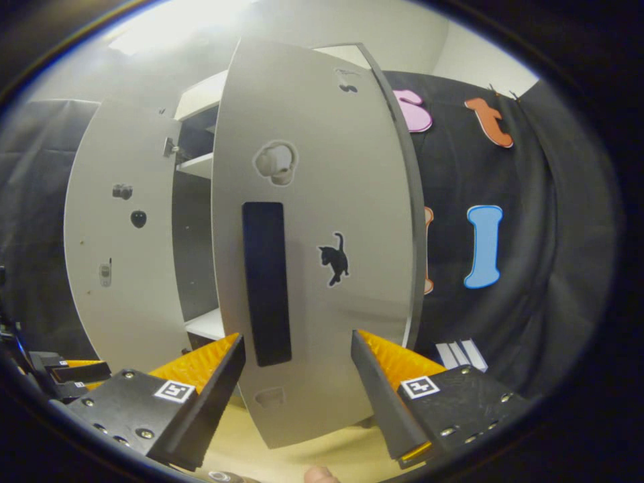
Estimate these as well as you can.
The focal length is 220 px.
Q1. How far does the spot at (443, 119) lie from the point of view of this shot (inches)? Roughly is fine.
A1. 23

Q2. How far does the spot at (454, 317) lie from the point of view of this shot (inches)? Roughly is fine.
A2. 25

Q3. How far does the spot at (134, 178) lie from the point of view of this shot (inches)? Roughly is fine.
A3. 11

Q4. How far does the spot at (158, 168) lie from the point of view of this shot (inches)? Roughly is fine.
A4. 14

Q5. How far does the spot at (177, 308) lie from the point of view of this shot (inches)? Roughly is fine.
A5. 15

Q6. How far does the spot at (478, 204) lie from the point of view of this shot (inches)? Roughly is fine.
A6. 23

